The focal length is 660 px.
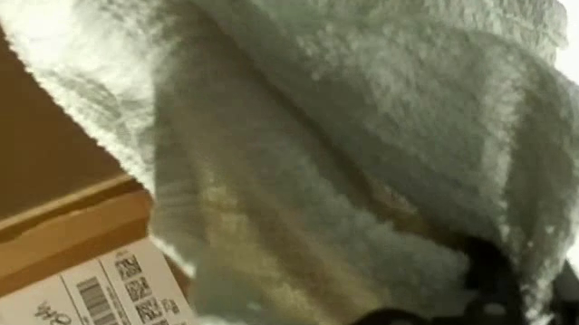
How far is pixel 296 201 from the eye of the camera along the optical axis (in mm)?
153

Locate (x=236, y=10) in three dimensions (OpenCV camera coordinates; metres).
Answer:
(-0.011, -0.035, 0.158)

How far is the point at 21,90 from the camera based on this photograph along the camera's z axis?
0.275 m

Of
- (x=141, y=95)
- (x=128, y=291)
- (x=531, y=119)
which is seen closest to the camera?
(x=531, y=119)

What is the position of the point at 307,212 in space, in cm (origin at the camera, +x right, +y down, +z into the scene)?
(0.4, 1.1, 15.2)

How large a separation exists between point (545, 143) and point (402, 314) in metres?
0.052

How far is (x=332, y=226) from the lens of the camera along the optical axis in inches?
5.90

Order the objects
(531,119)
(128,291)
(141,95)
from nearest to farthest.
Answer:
1. (531,119)
2. (141,95)
3. (128,291)

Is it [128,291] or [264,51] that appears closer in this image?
[264,51]

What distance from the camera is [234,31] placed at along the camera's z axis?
0.158 m

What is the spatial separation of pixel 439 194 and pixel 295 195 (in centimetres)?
3.3

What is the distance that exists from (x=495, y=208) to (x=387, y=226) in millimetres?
24

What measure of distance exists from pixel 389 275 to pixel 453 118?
1.50 inches

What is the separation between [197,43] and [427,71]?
0.181 ft

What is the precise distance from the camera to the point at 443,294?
143 millimetres

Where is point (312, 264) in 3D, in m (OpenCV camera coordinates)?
(0.005, 0.023, 0.152)

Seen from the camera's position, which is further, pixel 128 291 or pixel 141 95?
pixel 128 291

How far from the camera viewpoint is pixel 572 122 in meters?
0.137

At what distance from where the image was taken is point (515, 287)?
0.134 m

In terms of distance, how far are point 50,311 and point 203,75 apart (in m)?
0.459

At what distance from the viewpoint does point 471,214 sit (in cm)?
14.4

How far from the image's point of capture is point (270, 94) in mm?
160
